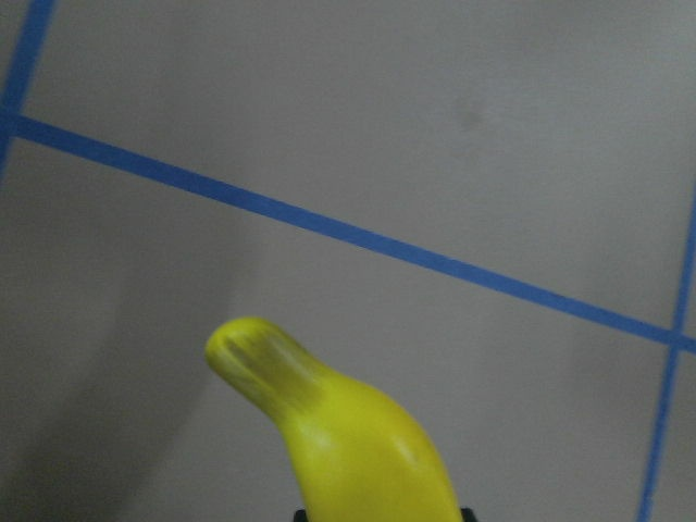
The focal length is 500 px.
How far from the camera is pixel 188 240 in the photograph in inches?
9.93

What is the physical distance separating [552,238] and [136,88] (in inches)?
9.90

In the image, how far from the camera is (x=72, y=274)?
0.777ft

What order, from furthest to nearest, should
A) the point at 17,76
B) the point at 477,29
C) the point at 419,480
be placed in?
the point at 477,29, the point at 17,76, the point at 419,480

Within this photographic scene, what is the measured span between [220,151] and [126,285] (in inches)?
3.16

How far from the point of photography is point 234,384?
0.150m

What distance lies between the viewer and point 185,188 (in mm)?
252

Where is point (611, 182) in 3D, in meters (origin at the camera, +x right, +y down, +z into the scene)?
(0.172, -0.053, 0.330)

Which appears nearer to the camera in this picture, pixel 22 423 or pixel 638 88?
pixel 22 423

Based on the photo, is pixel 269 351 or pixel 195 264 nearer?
pixel 269 351

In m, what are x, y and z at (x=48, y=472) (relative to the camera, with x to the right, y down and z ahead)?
(-0.139, 0.097, 0.234)

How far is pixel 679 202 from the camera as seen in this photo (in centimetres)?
34.7

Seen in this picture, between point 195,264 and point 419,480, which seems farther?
point 195,264

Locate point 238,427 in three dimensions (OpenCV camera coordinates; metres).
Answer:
(-0.056, 0.084, 0.259)

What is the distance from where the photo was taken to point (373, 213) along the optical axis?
11.06 inches

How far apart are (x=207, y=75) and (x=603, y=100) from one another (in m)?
0.248

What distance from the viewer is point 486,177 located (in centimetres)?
30.2

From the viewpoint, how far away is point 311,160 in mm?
270

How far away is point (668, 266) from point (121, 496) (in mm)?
361

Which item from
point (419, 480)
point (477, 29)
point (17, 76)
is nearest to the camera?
point (419, 480)

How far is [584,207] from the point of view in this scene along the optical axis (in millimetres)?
323

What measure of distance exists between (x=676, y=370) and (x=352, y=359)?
23.5 centimetres

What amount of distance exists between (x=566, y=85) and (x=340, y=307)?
0.202 meters
